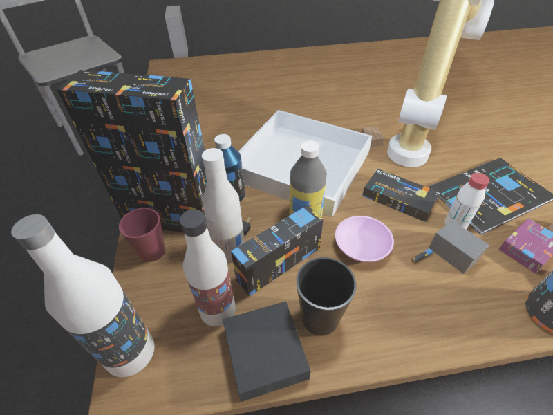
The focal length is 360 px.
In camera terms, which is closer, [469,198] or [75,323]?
[75,323]

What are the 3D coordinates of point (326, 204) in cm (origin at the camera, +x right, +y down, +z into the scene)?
(10.1, -0.6, 72.4)

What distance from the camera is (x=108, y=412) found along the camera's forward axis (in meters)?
0.499

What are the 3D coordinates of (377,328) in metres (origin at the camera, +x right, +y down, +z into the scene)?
(0.163, 0.194, 0.577)

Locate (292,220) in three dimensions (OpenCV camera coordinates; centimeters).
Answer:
(2.7, 2.2, 61.9)

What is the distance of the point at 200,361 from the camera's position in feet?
1.788

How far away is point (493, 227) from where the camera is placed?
714 mm

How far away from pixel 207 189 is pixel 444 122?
2.373 feet

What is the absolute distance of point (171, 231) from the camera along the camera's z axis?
0.721 meters

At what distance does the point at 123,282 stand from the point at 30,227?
0.329m

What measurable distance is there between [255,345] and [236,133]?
58.6 centimetres

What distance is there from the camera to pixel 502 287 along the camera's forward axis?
0.624m

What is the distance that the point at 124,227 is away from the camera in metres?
0.632

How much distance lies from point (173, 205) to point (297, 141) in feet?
1.274

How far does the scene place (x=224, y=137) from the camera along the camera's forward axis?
68.3 centimetres

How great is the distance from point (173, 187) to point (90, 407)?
13.70 inches

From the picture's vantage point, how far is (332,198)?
2.327 feet

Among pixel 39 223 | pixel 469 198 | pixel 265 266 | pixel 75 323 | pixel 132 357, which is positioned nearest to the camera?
pixel 39 223

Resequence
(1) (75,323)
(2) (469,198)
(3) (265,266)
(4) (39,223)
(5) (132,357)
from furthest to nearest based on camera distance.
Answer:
1. (2) (469,198)
2. (3) (265,266)
3. (5) (132,357)
4. (1) (75,323)
5. (4) (39,223)

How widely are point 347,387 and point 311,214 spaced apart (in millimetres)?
275

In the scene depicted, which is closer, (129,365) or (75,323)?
(75,323)

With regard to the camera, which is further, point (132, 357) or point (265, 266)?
point (265, 266)

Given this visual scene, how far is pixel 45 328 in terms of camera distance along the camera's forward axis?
137.3 cm
